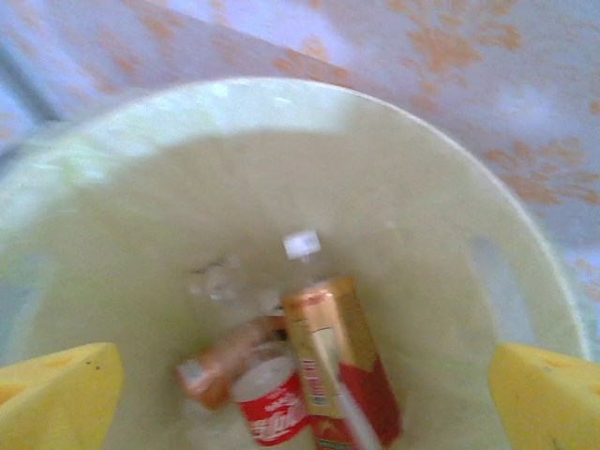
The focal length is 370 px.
the bin at pixel column 119, row 201 lateral side: left
depth reading for the bin at pixel column 119, row 201: 22.0 cm
